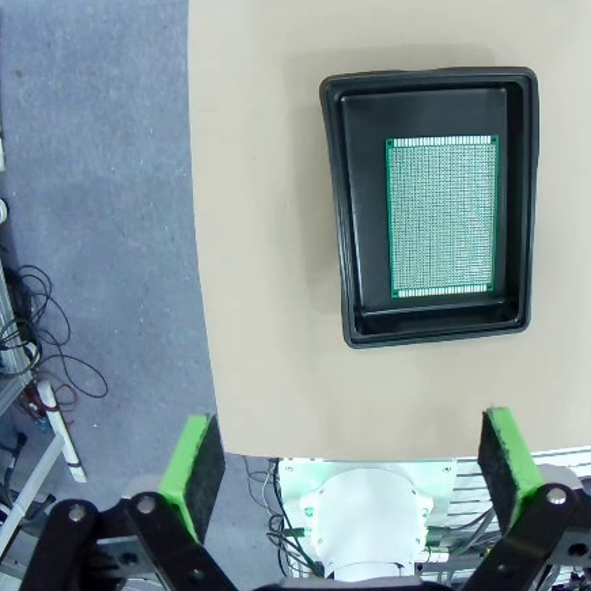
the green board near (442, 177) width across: 80 mm
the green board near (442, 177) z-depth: 338 mm
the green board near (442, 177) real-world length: 118 mm
